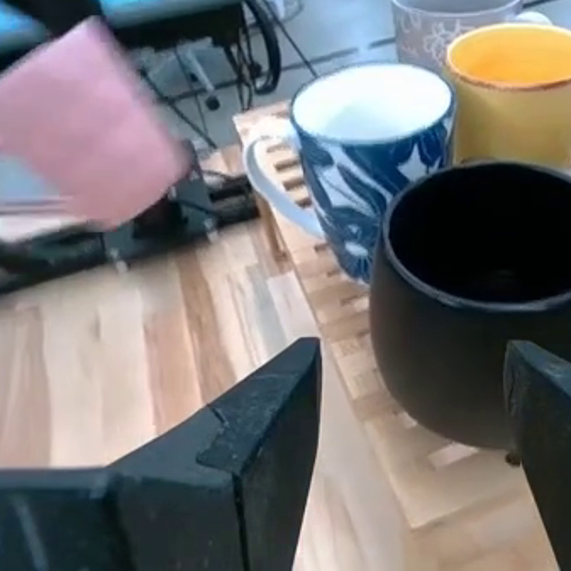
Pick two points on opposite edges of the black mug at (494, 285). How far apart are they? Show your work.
Physical span ≈ 12.0 cm
Edges: (492, 448), (497, 163)
Span in the image = √((497 - 492)² + (448 - 163)²) = 285 px
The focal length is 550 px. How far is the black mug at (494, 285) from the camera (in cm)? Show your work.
Depth = focal length × physical span / span in the image = 550 × 12.0 / 285 = 23.2 cm
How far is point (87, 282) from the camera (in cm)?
62.9
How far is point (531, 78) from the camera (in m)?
0.343
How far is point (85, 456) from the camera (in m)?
0.466
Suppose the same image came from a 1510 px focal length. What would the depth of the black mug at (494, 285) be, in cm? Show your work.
Depth = focal length × physical span / span in the image = 1510 × 12.0 / 285 = 63.6 cm
